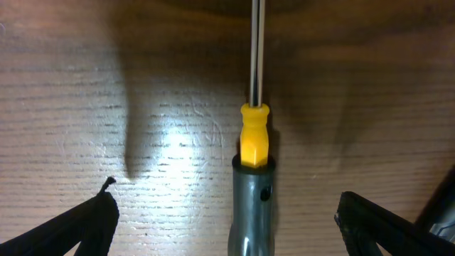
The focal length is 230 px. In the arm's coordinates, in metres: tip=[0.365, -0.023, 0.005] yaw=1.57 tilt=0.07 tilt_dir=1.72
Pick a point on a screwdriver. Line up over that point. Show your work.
Screwdriver: pixel (252, 241)
Going straight down, the gripper lands at: (222, 184)
Gap right in the picture ≈ 0.012 m
Gap up in the picture ≈ -0.017 m
Picture right, in the arm's axes = (cos(yaw), sin(yaw)) = (cos(1.57), sin(1.57)) = (0.001, 1.000)
Picture up, in the arm's axes = (-sin(yaw), cos(yaw)) = (-1.000, 0.001)
Move = gap right · picture right + gap up · picture up = 0.012 · (0.001, 1.000) + (-0.017) · (-1.000, 0.001) = (0.017, 0.012) m
Goal = tip + move = (0.365, -0.023) + (0.017, 0.012) = (0.382, -0.011) m
Distance to move = √(0.017² + 0.012²) = 0.021 m
Lined up before the move (within 0.02 m)? 0.021 ≥ 0.02, so no
